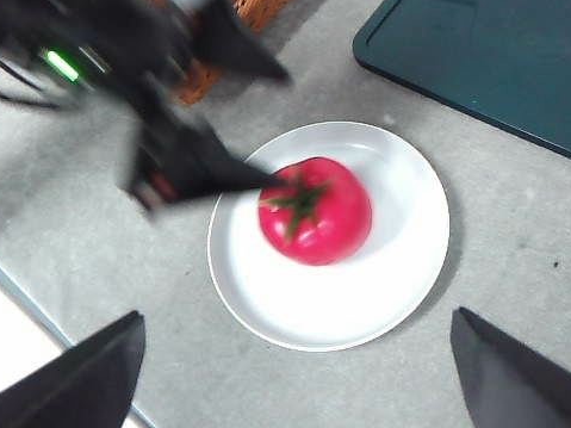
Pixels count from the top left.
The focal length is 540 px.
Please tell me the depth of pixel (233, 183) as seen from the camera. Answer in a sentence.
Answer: The distance from the camera to pixel (233, 183) is 29.7 centimeters.
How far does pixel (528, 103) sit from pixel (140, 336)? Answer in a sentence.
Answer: A straight line from pixel (140, 336) to pixel (528, 103) would be 37.8 centimeters long.
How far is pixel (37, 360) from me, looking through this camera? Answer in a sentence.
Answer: Relative to the camera, pixel (37, 360) sits at a depth of 44.9 centimeters.
